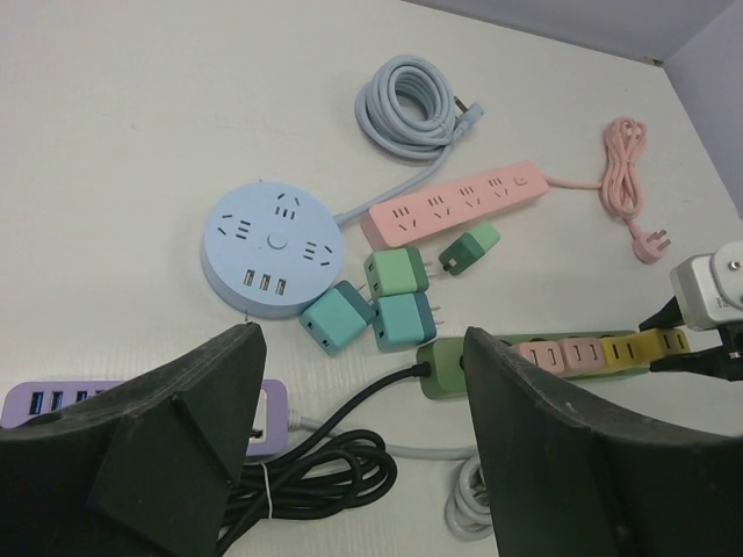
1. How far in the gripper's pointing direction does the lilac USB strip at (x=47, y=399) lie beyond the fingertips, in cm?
To be level with the lilac USB strip at (x=47, y=399), the gripper must still advance 2.5 cm.
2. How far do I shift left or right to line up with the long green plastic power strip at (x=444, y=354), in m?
The side-to-side move that centers the gripper on the long green plastic power strip at (x=444, y=354) is 0.058 m to the right.
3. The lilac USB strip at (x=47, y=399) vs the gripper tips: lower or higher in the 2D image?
In the 2D image, the lilac USB strip at (x=47, y=399) appears lower than the gripper tips.
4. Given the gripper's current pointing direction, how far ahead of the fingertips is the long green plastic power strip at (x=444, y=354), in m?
Along the gripper's pointing direction, the long green plastic power strip at (x=444, y=354) lies ahead of the fingertips by 0.107 m.
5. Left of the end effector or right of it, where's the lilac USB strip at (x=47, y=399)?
The side of the gripper that the lilac USB strip at (x=47, y=399) is on is the left.
